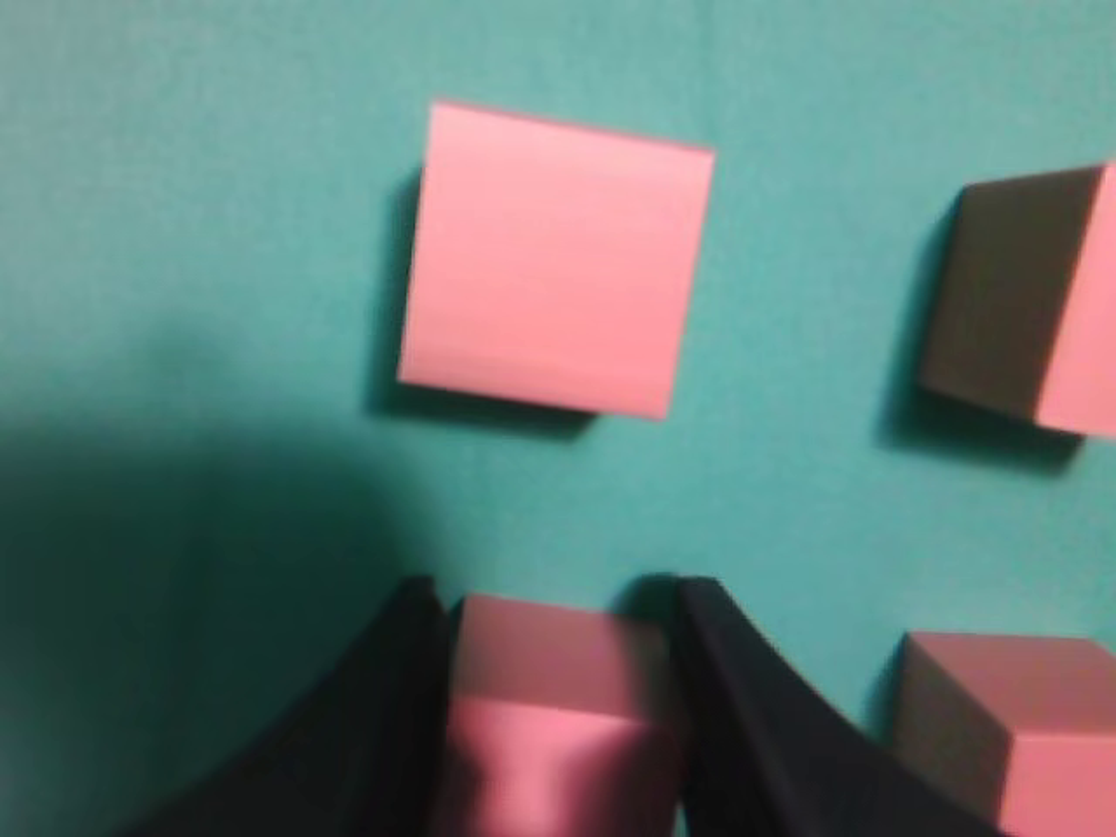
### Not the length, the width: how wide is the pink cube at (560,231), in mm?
Around 29mm across.

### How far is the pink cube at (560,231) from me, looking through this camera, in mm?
About 90mm.

